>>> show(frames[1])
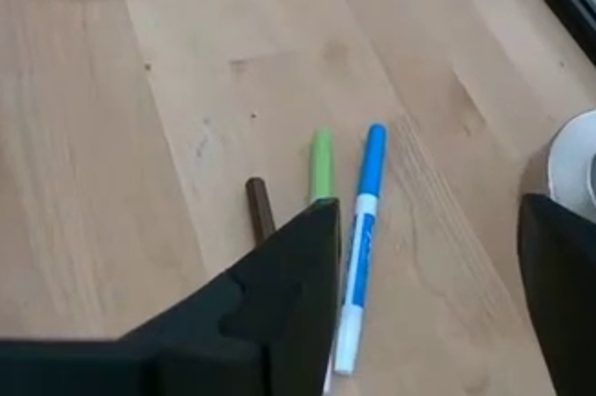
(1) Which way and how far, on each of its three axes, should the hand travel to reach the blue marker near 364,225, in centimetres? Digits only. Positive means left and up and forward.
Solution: (+1.3, -10.0, +16.5)
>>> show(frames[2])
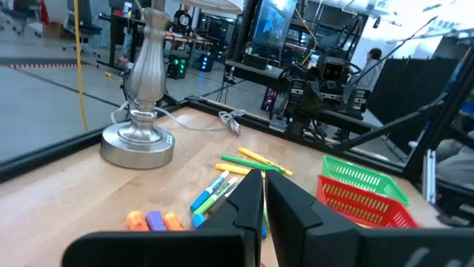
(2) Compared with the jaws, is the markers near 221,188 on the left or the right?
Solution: left
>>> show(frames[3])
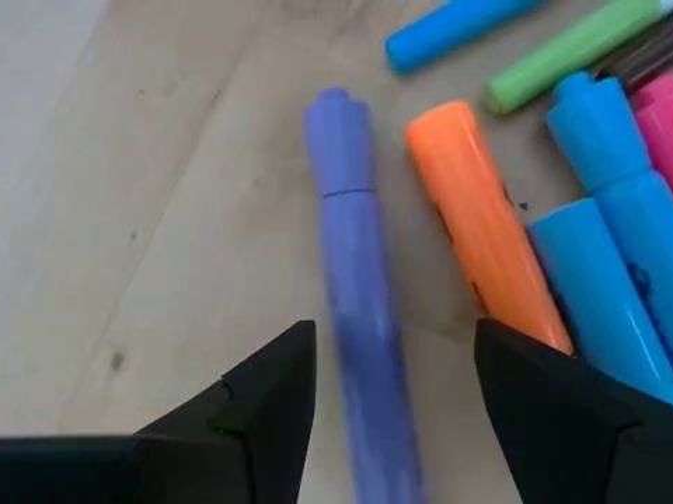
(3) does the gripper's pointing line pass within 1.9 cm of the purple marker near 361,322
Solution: Yes.
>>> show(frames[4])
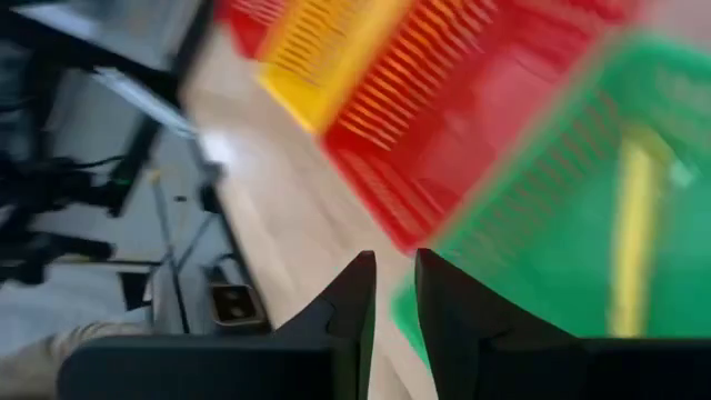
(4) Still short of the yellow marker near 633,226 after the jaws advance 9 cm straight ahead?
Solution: No.
